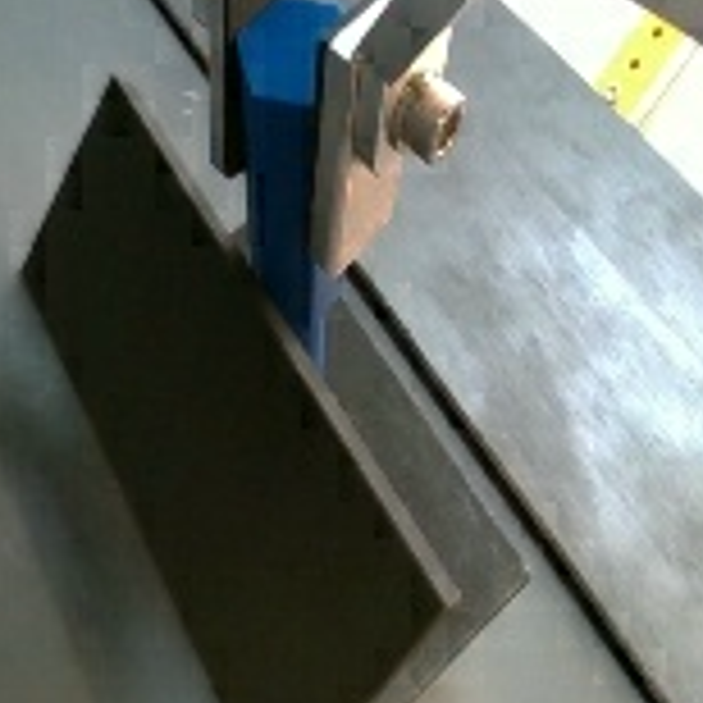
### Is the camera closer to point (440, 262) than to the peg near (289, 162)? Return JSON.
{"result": false}

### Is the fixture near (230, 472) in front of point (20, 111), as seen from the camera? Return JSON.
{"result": true}

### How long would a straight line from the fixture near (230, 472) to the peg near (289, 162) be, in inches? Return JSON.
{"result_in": 2}

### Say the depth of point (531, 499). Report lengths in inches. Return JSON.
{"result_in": 14}

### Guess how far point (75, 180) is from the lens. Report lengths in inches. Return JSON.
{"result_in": 7}

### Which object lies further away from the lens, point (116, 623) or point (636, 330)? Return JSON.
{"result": "point (636, 330)"}

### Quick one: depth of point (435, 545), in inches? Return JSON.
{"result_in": 8}

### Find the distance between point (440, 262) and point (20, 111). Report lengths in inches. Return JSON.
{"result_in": 9}

